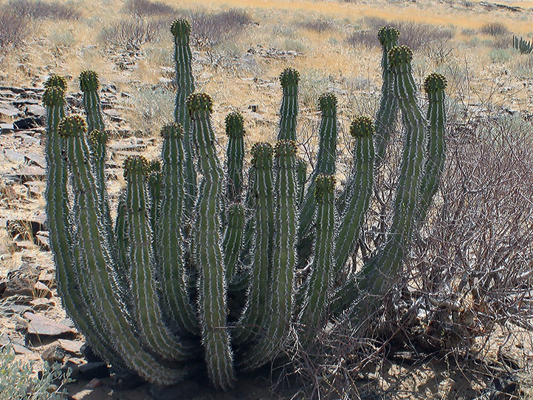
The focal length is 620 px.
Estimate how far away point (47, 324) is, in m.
4.605
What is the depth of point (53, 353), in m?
4.293
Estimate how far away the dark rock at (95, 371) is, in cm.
411.7
